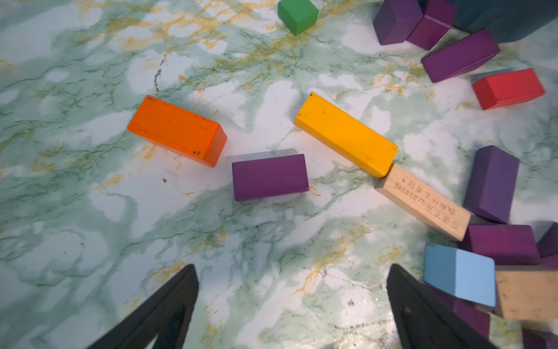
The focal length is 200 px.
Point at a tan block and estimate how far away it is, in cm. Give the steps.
Position in the image: (446, 217)
Edge pixels: (385, 176), (465, 230)
Size in pixels = sqrt((465 - 385)**2 + (230 - 176)**2) = 97 px
Actual size ~ 7.7 cm
Depth = focal length * actual size / size in pixels = 200 * 7.7 / 97 = 15.9 cm
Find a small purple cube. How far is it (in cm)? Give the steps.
Position in the image: (434, 24)
Edge pixels: (422, 18), (447, 31)
Size in pixels = sqrt((447 - 422)**2 + (31 - 18)**2) = 28 px
Actual size ~ 2.9 cm
Depth = focal length * actual size / size in pixels = 200 * 2.9 / 28 = 20.7 cm
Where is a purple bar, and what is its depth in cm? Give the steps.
Position in the image: (274, 176)
Edge pixels: (233, 182), (306, 172)
Size in pixels = sqrt((306 - 233)**2 + (182 - 172)**2) = 74 px
Actual size ~ 5.9 cm
Depth = focal length * actual size / size in pixels = 200 * 5.9 / 74 = 15.9 cm
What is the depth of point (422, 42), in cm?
21.5
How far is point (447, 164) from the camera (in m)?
0.191
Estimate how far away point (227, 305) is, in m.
0.147
